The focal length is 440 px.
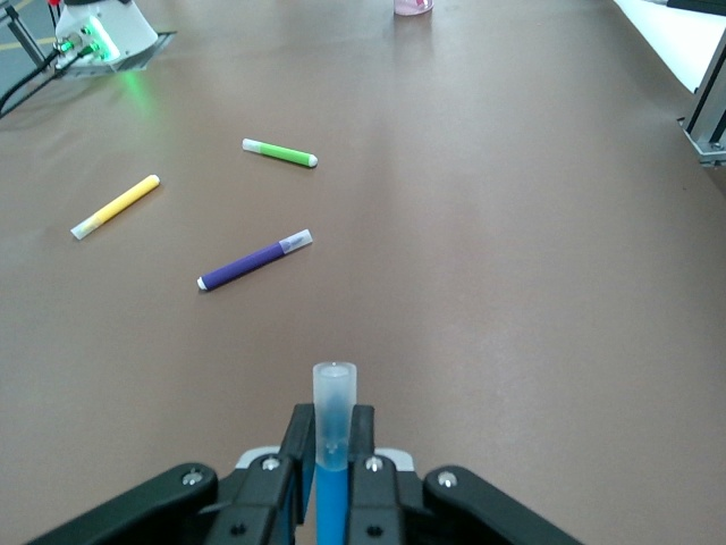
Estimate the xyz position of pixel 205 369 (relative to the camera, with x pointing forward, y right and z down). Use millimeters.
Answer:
(407, -149, 89)

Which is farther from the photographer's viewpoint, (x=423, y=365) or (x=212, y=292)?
(x=212, y=292)

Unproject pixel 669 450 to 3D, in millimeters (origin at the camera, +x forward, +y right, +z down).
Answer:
(305, 213, 123)

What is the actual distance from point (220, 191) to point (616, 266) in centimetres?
47.8

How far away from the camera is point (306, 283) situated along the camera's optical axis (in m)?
0.46

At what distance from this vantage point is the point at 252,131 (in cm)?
67.8

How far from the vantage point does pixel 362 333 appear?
407 mm

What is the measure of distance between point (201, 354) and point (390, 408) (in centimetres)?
19.1

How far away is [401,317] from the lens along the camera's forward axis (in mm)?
412

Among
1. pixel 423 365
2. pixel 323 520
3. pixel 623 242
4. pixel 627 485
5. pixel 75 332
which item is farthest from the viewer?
pixel 75 332

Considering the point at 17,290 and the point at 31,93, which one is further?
the point at 31,93

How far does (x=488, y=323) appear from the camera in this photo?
15.51 inches

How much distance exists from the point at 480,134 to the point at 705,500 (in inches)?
17.83

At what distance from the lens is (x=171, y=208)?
581mm

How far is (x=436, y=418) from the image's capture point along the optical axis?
34.5 centimetres

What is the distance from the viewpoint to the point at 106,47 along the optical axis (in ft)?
3.02

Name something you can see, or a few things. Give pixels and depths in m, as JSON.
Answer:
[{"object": "marker", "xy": [332, 500], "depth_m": 0.160}]

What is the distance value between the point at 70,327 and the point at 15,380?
6.8cm
